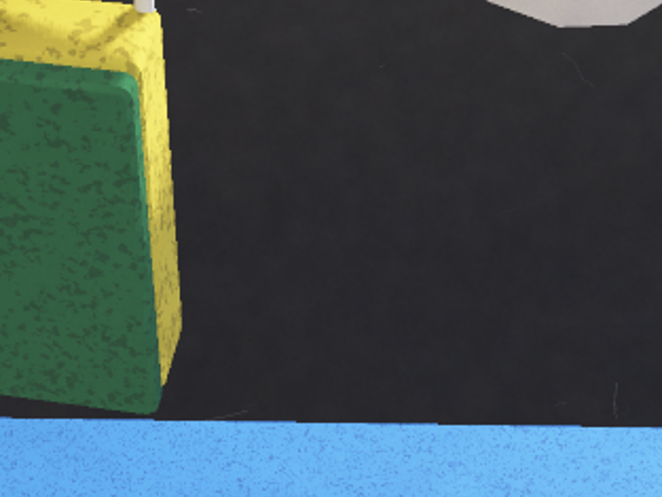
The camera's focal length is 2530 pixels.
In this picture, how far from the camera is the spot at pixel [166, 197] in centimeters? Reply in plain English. The distance from the camera to the spot at pixel [166, 197] comes out to 48.7 cm.
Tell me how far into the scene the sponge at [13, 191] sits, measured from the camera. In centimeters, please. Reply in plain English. The range from the camera to the sponge at [13, 191] is 46.6 cm.
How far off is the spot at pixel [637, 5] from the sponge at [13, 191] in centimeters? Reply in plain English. The spot at pixel [637, 5] lies at a distance from the sponge at [13, 191] of about 13.8 cm.
